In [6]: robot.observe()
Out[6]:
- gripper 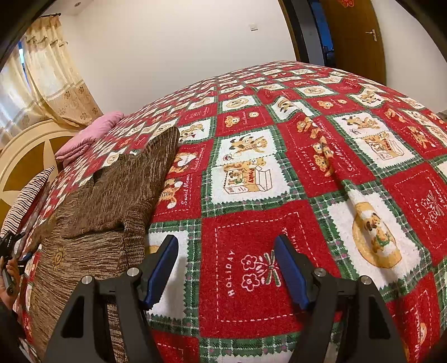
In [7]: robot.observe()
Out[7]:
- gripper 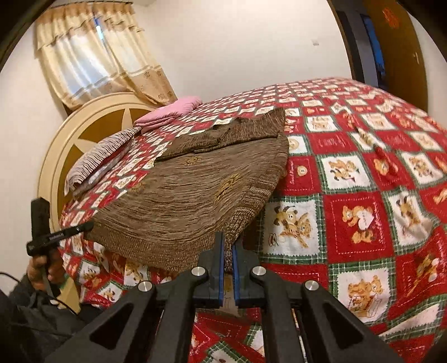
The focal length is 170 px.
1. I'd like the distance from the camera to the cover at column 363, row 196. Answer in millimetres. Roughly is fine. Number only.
164
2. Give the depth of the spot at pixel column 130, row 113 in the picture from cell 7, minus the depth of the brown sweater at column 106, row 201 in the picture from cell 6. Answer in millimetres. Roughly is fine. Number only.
821
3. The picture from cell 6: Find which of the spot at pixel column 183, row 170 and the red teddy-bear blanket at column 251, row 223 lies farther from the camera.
spot at pixel column 183, row 170
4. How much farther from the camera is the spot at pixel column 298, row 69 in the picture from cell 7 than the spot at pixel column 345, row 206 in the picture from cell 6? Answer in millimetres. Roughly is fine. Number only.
1011
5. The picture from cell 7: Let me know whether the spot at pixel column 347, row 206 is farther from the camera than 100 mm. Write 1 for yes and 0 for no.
1
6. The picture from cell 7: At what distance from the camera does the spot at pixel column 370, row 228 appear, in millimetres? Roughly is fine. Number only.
139
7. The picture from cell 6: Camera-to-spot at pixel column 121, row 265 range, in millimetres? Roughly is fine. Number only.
126
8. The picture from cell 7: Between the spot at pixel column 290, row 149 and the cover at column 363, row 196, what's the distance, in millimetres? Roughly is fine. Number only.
156
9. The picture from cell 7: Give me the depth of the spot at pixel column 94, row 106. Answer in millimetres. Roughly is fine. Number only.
863
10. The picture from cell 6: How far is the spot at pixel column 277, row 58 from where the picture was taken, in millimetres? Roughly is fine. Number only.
1573
